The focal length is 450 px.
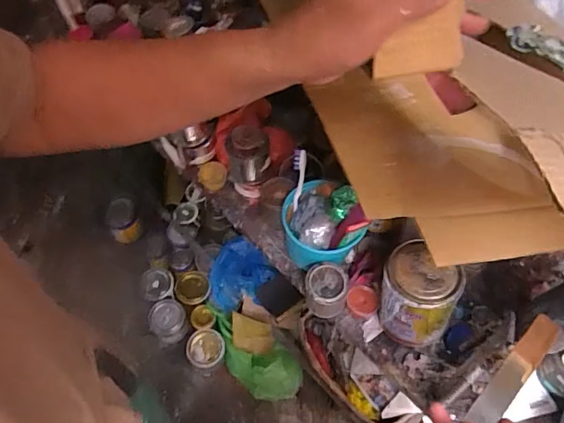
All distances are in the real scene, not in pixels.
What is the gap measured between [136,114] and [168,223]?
108.7 centimetres

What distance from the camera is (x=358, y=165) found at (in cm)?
53.8

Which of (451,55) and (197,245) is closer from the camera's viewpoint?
(451,55)

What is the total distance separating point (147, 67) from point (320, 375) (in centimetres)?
90.5

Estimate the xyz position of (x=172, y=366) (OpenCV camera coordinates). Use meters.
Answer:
(-0.323, 0.456, 1.327)

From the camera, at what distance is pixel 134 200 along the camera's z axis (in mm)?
1463

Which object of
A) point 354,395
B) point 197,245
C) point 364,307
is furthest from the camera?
point 197,245

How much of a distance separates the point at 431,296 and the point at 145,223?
1115 millimetres

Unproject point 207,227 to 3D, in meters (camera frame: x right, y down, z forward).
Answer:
(-0.235, 0.050, 1.426)

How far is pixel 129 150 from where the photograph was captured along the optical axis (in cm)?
136.5

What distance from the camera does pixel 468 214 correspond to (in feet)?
1.794

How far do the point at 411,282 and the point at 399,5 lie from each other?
1.286 feet

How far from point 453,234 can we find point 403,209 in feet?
0.221

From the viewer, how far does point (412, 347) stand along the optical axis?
0.680 metres

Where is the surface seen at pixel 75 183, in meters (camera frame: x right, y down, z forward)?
(-0.681, -0.092, 1.491)

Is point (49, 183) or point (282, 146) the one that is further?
point (49, 183)

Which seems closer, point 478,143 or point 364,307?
point 478,143

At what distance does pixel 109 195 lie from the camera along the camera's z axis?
1.475 m

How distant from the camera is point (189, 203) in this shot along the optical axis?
1391 millimetres

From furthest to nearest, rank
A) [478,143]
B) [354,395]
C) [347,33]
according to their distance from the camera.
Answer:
[354,395]
[478,143]
[347,33]

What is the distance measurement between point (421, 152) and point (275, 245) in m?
0.305

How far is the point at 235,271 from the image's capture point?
4.239 ft

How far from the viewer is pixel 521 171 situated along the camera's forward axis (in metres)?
0.612
